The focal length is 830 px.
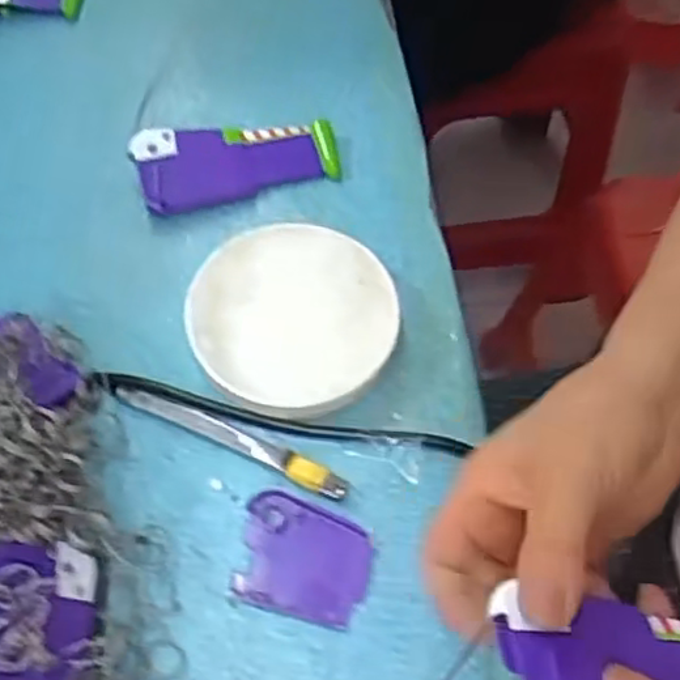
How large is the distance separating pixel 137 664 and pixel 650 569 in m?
0.230

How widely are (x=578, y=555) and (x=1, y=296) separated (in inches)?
12.67

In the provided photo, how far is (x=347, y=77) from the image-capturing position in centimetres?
54.6

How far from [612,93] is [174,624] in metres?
0.800

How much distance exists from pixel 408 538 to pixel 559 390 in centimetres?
10.7

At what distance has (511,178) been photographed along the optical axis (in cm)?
147.8

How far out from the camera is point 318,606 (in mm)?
384

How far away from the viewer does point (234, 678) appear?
1.215ft

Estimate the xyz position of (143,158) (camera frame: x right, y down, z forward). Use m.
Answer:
(-0.115, -0.106, 0.476)

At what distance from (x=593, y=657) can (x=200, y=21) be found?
1.536 ft

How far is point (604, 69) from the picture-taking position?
917 mm

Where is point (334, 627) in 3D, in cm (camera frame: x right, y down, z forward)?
(-0.3, 13.1, 38.1)

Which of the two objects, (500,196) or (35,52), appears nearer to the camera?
(35,52)

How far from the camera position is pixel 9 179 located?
49.7 cm

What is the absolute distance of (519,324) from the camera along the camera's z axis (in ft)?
4.048

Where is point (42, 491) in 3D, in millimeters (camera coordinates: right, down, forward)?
(-131, 66, 358)

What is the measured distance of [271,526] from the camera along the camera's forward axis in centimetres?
39.6

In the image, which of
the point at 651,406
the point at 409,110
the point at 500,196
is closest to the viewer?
the point at 651,406

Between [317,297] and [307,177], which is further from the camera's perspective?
[307,177]

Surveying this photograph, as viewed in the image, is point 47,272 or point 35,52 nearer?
point 47,272

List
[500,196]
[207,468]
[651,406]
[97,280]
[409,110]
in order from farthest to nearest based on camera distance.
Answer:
1. [500,196]
2. [409,110]
3. [97,280]
4. [207,468]
5. [651,406]

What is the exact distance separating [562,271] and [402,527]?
0.856 metres

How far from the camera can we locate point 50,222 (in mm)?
473
